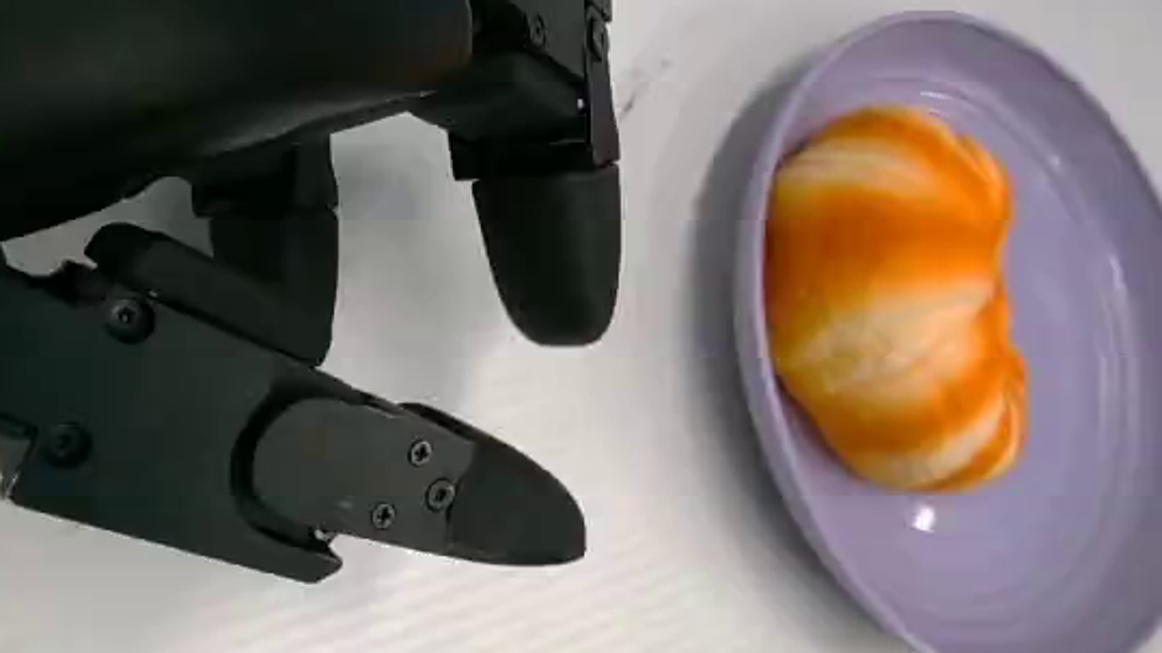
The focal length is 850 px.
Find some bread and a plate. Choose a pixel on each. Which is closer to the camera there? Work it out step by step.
Bread: pixel (891, 212), depth ≈ 20.5 cm
Plate: pixel (1025, 578), depth ≈ 26.0 cm
Compare the depths: 20.5 < 26.0
Closer to the camera: bread
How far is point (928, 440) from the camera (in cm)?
20.6
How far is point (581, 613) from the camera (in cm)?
20.5
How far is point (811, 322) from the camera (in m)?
0.208
